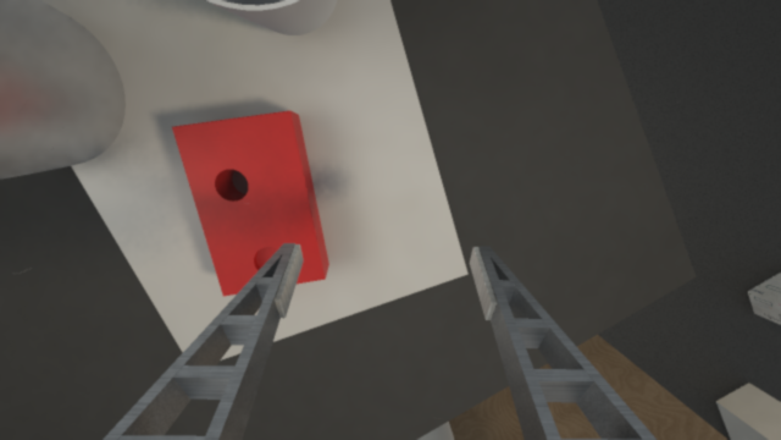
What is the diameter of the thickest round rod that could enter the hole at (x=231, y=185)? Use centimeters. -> about 2 centimeters
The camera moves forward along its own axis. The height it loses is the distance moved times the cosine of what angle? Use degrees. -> about 15°
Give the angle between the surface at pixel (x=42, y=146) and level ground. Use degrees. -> about 86°
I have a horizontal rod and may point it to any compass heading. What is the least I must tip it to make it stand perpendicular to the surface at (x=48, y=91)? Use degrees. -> about 4°
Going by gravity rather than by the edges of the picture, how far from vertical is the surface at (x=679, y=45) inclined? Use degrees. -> about 90°
